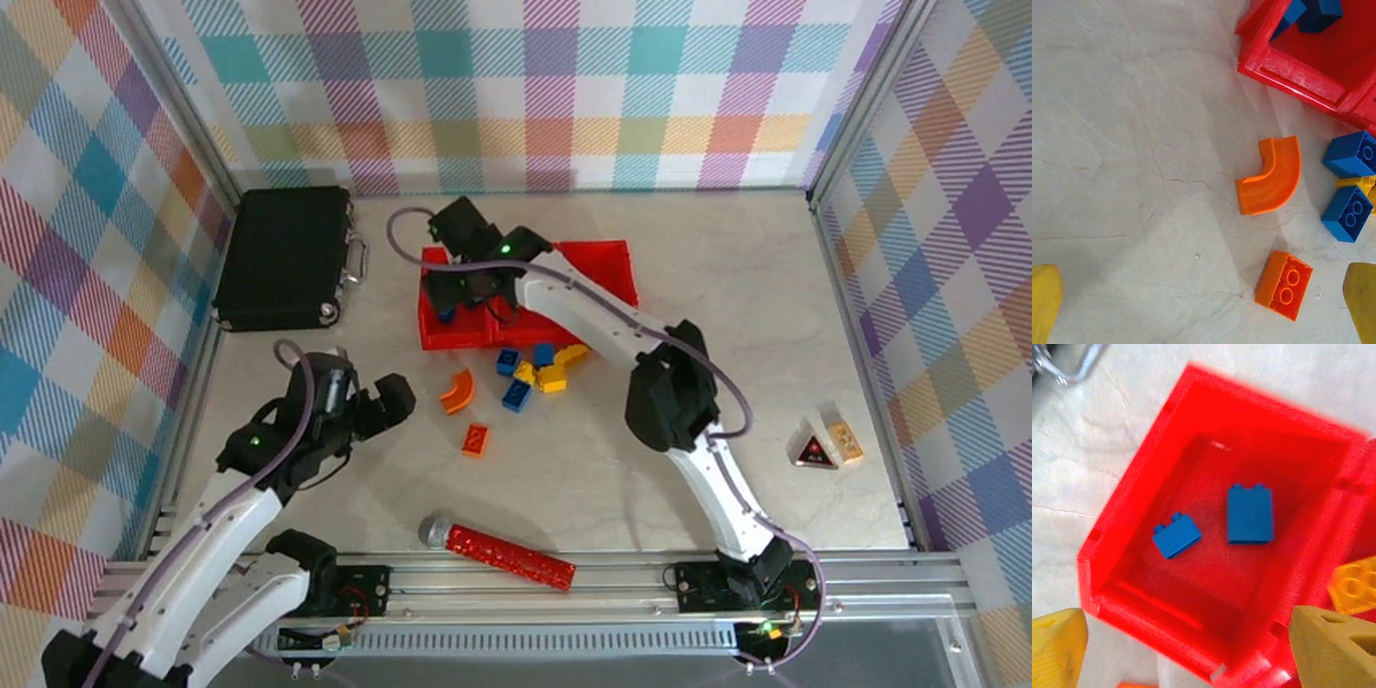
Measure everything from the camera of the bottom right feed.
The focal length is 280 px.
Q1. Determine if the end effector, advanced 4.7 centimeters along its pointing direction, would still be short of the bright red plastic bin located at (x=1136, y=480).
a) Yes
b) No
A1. a

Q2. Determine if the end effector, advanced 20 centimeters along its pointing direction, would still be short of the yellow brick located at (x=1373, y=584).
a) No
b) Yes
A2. a

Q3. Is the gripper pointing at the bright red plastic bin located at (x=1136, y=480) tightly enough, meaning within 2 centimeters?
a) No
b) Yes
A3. a

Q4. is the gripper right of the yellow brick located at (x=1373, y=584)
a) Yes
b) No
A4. b

